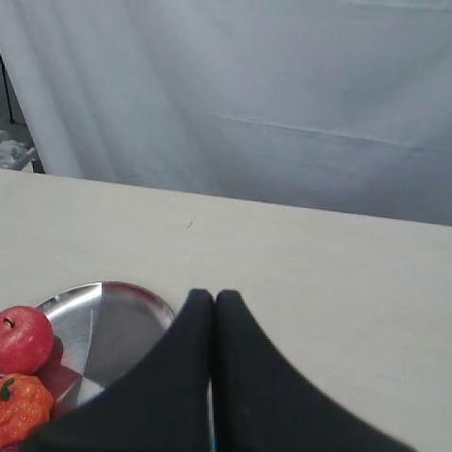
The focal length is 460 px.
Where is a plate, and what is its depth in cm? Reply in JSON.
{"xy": [106, 324], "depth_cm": 62.3}
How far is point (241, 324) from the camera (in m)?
0.097
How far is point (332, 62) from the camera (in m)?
0.942
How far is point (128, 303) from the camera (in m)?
0.636
